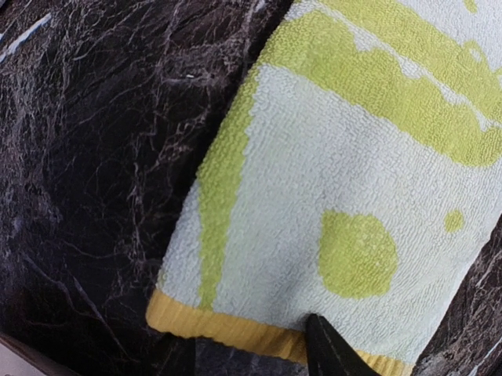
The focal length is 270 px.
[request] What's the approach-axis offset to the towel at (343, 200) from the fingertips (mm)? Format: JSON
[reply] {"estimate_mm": 14}
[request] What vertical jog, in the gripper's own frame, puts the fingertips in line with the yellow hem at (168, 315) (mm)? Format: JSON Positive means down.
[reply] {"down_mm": -13}
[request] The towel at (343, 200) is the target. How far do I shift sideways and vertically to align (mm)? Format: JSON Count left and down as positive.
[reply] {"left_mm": -31, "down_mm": -49}
